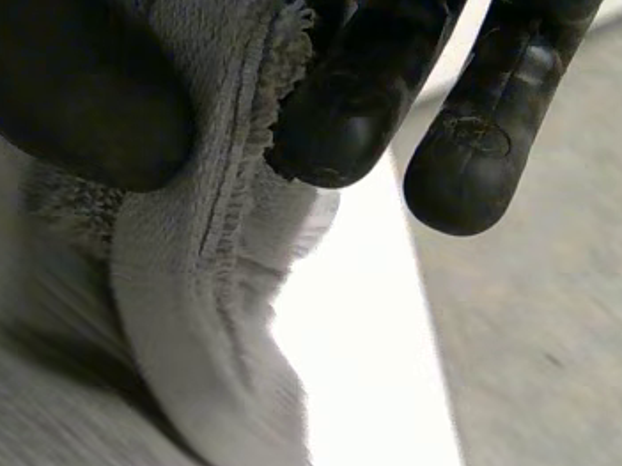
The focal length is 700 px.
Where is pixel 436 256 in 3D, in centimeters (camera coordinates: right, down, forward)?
(13.0, 2.4, 75.1)

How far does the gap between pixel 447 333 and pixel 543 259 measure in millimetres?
116

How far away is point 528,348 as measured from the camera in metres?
0.658

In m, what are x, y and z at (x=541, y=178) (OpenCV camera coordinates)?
(0.235, -0.056, 0.745)

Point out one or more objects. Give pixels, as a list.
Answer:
- towel (211, 280)

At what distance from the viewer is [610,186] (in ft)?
2.316

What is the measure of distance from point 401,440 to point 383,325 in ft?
0.316

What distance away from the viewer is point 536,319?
2.197 ft

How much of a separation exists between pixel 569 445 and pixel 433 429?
0.115 meters

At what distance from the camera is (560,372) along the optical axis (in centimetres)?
63.5

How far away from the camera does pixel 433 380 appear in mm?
644

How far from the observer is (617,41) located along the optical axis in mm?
790

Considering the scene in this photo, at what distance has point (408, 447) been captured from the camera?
1.696ft

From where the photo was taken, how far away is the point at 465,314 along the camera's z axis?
2.311 feet

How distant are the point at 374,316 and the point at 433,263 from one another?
21.3 centimetres
